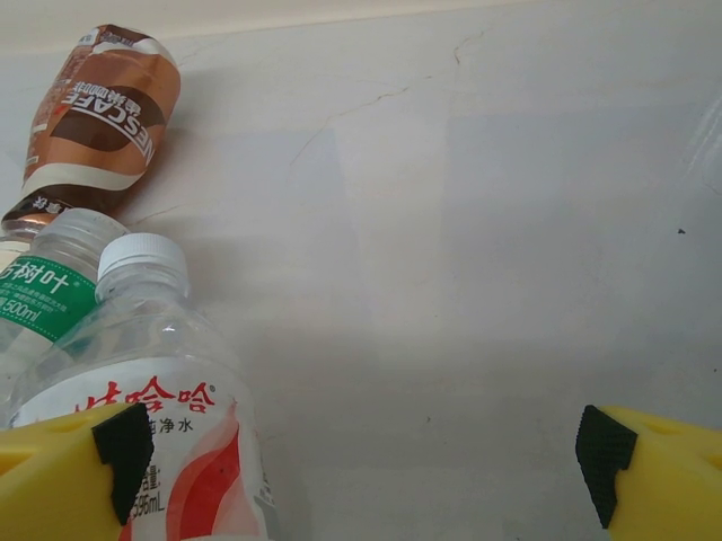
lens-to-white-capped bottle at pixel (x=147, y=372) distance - 11 centimeters.
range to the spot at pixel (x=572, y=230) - 20 centimeters.
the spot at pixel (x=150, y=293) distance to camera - 15 centimeters.
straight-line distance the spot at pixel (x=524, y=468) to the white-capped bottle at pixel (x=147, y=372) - 12 centimeters.
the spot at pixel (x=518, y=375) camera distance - 16 centimeters.
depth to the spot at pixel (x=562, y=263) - 19 centimeters.
